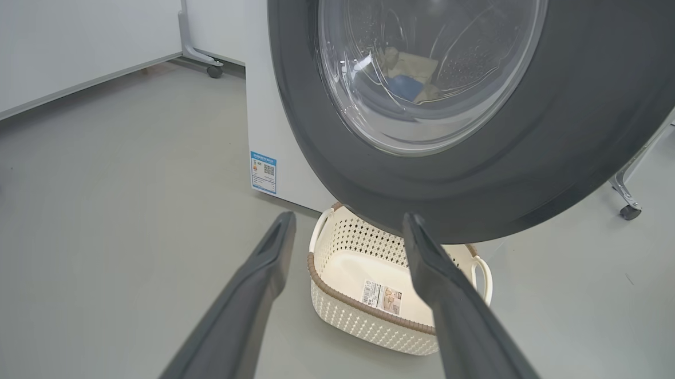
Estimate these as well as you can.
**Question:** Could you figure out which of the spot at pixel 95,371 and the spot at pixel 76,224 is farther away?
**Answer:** The spot at pixel 76,224

